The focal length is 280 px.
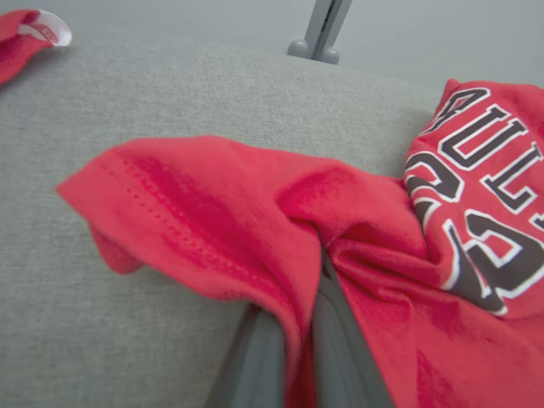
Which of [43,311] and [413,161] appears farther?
[413,161]

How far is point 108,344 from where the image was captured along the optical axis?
9.8 centimetres

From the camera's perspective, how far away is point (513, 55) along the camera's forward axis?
1.991 ft

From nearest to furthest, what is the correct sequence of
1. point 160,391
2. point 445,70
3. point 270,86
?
point 160,391 → point 270,86 → point 445,70

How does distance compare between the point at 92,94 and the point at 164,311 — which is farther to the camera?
the point at 92,94

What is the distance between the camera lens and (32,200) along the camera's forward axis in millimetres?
120

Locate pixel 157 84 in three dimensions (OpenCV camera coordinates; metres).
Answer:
(-0.072, -0.075, 0.182)

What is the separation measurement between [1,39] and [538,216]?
0.959 feet

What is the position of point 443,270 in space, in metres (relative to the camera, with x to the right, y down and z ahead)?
(0.067, 0.026, 0.103)

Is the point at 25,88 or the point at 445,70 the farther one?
the point at 445,70

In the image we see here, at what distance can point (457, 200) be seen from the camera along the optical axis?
0.425 ft

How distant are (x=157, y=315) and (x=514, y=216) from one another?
173 mm

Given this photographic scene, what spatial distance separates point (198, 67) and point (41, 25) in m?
0.090

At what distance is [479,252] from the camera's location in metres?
0.113

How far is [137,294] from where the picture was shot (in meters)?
0.109

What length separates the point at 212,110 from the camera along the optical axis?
178mm

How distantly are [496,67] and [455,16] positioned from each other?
0.743ft

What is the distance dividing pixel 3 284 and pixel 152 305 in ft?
0.164

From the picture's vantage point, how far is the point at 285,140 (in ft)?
0.576

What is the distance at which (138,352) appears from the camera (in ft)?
0.324

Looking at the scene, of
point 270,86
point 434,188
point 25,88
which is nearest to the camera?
point 434,188

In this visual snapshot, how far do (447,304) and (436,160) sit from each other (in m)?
0.082

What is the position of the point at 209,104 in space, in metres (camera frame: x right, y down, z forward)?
(-0.039, -0.063, 0.181)
